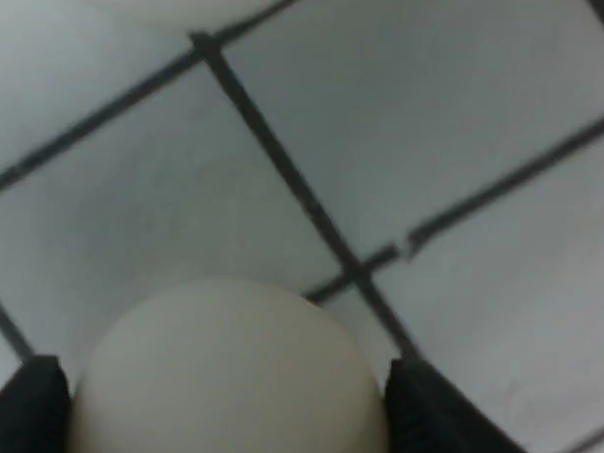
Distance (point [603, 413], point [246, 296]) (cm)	6.0
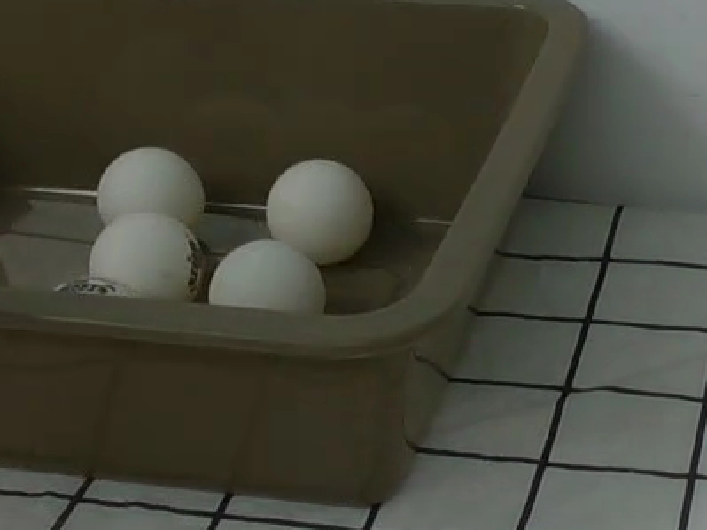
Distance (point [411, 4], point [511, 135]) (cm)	10.4
